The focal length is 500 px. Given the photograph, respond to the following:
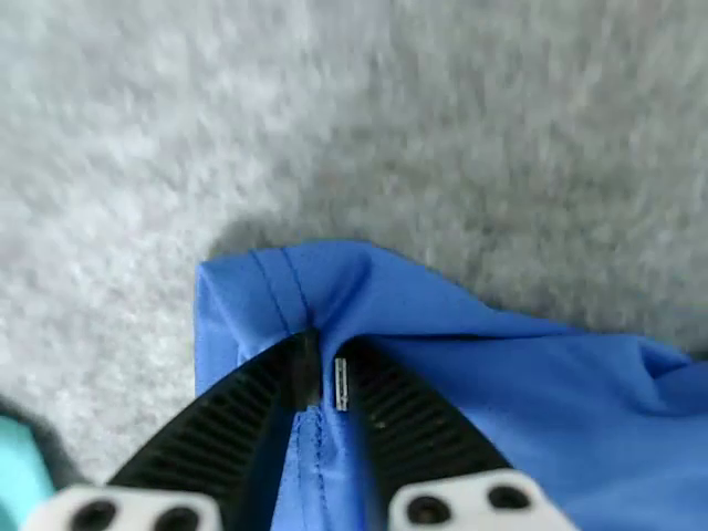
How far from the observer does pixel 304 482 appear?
13.9cm

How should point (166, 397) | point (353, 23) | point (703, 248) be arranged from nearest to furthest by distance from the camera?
point (353, 23)
point (703, 248)
point (166, 397)

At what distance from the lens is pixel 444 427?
0.092 metres

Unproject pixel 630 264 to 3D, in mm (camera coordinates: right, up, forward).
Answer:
(64, -1, 111)

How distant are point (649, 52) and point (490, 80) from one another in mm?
29

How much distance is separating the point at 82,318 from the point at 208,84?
63mm

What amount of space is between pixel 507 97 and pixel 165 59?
0.209 ft

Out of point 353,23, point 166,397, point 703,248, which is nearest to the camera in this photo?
point 353,23

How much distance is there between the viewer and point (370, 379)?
0.356 feet

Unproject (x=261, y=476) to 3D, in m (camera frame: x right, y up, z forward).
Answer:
(-0.014, -0.039, 0.090)

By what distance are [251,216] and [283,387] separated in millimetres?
37

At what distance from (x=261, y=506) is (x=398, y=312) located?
0.156ft

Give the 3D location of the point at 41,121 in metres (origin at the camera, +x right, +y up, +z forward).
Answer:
(-0.058, 0.027, 0.097)

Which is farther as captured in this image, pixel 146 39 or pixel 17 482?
pixel 17 482

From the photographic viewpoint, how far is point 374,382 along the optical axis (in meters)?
0.108

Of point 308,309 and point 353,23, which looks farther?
point 308,309

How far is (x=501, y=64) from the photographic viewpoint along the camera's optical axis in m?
0.092

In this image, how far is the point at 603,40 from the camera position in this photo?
9.1cm

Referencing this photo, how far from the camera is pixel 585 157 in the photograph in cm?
10.0

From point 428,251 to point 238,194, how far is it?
1.67 inches

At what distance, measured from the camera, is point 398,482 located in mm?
81

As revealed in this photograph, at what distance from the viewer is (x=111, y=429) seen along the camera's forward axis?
13.4 cm
